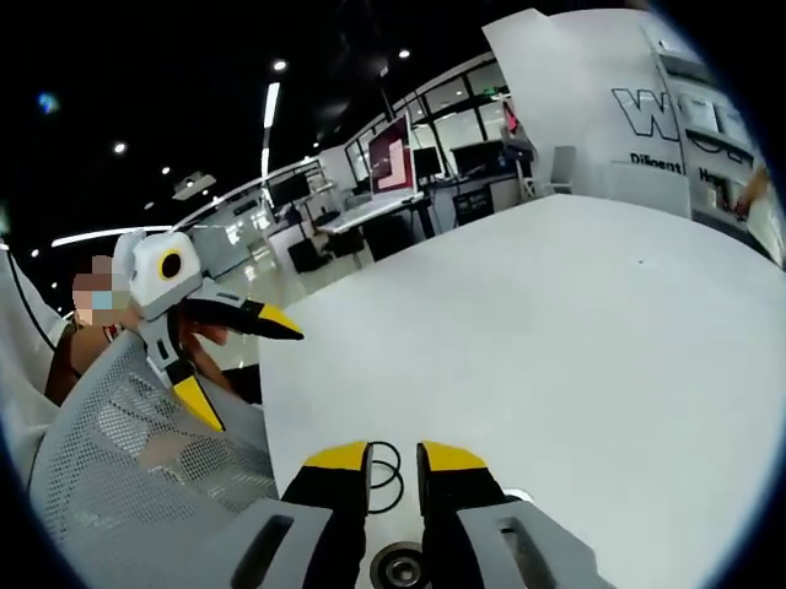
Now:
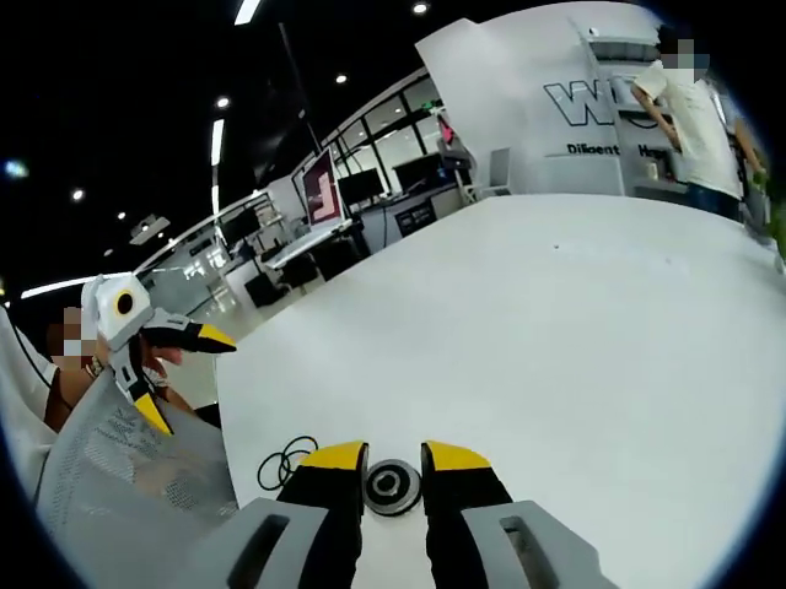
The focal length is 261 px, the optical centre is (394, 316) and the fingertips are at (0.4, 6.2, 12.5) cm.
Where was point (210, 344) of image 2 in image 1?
[271, 327]
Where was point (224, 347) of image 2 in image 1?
[288, 333]
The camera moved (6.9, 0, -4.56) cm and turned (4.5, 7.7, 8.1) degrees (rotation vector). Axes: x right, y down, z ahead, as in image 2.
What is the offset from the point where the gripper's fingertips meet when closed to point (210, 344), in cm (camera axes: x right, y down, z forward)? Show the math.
Same point in image 1: (271, 327)
Lens distortion: too large to triangulate
Depth ≈ 22.7 cm
Right of the camera ≈ -19.7 cm
Down from the camera ≈ 3.0 cm
Offset = (right, down, depth) - fingertips = (-19.7, 3.0, 22.7) - (0.4, 6.2, 12.5) = (-20.1, -3.2, 10.2) cm
Is that point where the fingertips would close? no
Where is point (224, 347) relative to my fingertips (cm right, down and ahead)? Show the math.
Same point in image 1: (288, 333)
Lens distortion: too large to triangulate
Depth ≈ 23.3 cm
Right of the camera ≈ -18.2 cm
Down from the camera ≈ 3.3 cm
Offset = (right, down, depth) - fingertips = (-18.2, 3.3, 23.3) - (0.4, 6.2, 12.5) = (-18.6, -2.9, 10.8) cm
Is that point where the fingertips would close? no
